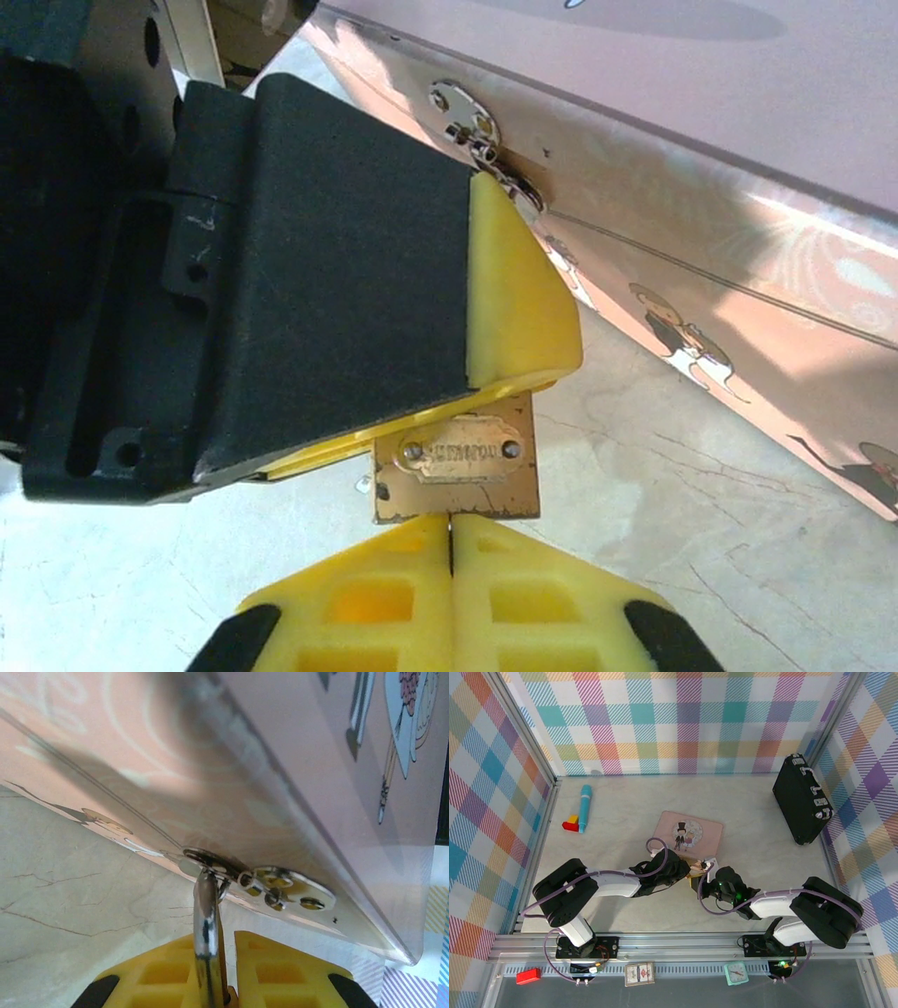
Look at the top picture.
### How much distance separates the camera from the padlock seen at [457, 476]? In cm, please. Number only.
9.1

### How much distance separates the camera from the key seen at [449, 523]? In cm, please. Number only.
8.6

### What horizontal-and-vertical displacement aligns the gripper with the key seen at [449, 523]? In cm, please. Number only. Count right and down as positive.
[0.0, -0.8]

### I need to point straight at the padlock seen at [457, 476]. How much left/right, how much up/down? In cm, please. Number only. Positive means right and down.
[0.1, -1.2]

